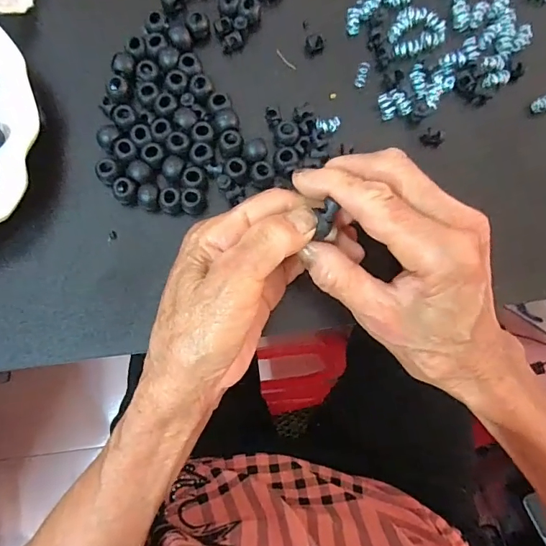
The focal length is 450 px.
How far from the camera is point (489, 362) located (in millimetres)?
226

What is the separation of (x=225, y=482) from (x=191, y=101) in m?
0.29

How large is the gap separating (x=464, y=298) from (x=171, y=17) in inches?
9.97

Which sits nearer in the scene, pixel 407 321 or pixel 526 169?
pixel 407 321

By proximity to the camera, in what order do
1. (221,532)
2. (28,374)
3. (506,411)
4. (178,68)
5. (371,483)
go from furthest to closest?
(28,374)
(371,483)
(221,532)
(178,68)
(506,411)

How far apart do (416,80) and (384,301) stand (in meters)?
0.15

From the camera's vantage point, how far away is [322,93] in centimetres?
29.3

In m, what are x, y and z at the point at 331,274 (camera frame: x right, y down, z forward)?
(0.028, 0.001, 0.219)

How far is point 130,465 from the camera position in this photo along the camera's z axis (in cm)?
23.4

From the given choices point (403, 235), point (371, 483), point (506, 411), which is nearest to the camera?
point (403, 235)

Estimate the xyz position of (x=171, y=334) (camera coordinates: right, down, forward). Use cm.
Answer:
(-4.8, 2.9, 20.6)

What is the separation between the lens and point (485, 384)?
22.6cm

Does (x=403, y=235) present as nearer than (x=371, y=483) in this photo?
Yes

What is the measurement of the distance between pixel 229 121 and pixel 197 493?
0.931 ft

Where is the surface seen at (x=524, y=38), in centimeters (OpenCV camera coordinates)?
(15.6, -14.6, 29.5)

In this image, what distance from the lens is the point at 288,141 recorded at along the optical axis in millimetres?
277

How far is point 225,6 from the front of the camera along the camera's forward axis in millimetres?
290

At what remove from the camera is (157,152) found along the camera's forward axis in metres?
0.27

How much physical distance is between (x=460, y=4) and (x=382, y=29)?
5.1 centimetres

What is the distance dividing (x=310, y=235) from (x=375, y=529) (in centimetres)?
24.3

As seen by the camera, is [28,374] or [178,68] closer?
[178,68]

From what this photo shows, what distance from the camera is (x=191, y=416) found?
0.23m

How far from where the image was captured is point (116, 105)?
0.911ft
